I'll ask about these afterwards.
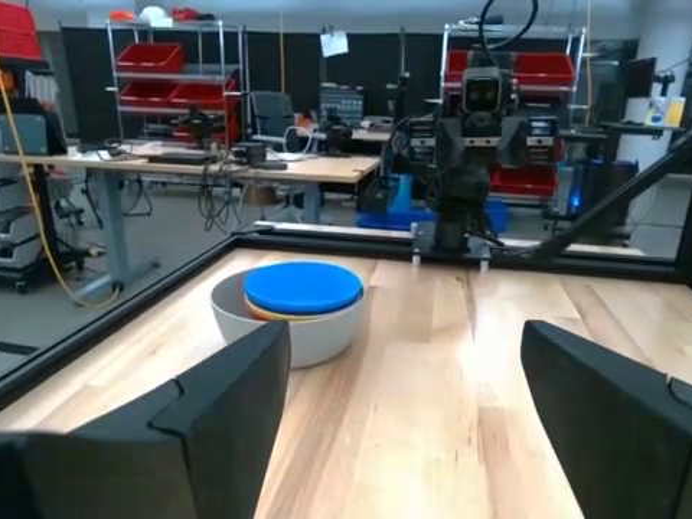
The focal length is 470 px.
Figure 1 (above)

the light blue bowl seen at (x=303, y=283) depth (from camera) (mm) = 503
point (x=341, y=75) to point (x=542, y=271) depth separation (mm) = 3605
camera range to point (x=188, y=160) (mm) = 2458
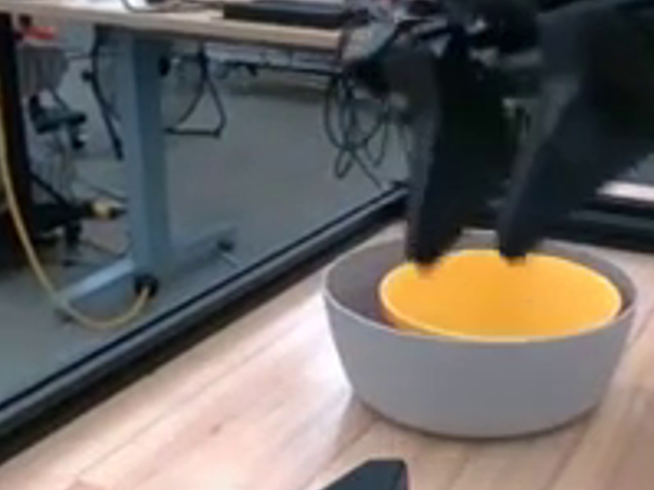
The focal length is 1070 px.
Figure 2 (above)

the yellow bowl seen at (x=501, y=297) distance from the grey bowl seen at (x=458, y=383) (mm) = 95
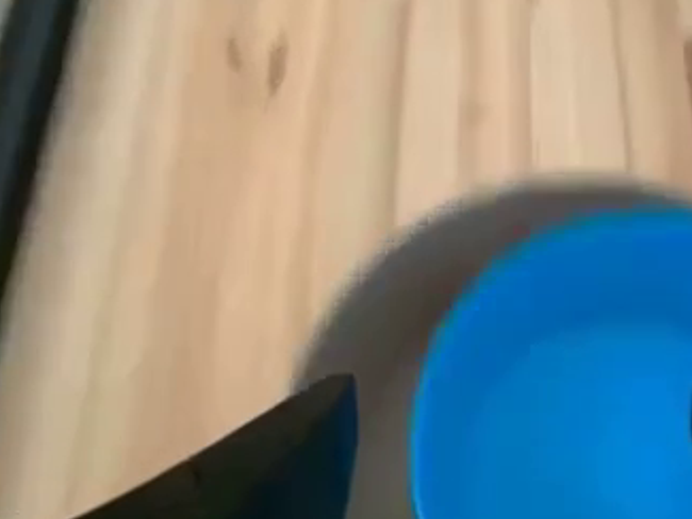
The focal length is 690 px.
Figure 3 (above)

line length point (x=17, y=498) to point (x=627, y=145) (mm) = 247
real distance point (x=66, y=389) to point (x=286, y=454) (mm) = 198
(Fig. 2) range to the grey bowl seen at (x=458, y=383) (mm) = 501
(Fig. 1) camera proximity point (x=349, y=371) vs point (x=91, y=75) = point (x=349, y=371)
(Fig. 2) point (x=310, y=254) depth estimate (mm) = 758
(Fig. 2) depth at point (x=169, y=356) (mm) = 606
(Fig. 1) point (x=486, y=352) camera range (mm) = 511
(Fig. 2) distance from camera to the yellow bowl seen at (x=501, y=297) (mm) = 581
